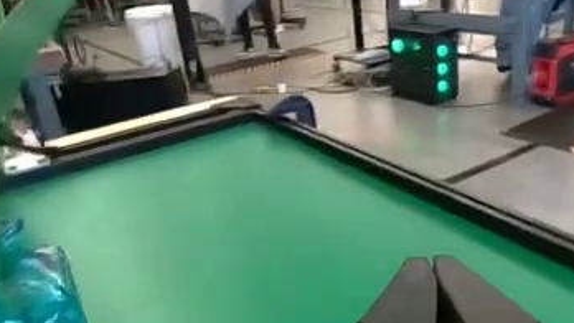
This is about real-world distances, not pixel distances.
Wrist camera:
### Measure how far the point at x=525, y=9 and the point at x=363, y=271 are from each other.
~319.7 cm.

### Guess how far the point at x=497, y=35 is from the lens.
~335.2 cm.

### Is the gap between the camera and the point at x=226, y=264 smaller than 20 cm? Return a boolean.
False

### how far apart the point at x=497, y=35 and the point at x=162, y=322
~341.5 cm.

### Does the point at x=162, y=322 lie beyond 50 cm of the camera? Return a boolean.
False

### What is the direct line distance between the point at x=220, y=236 and the point at x=226, y=264?
~5.4 cm.

### Depth of the point at x=525, y=9 from the viewer?
~312.5 cm.

### How far into the scene is the point at x=404, y=241, counting from the camera?
~46.2 cm.

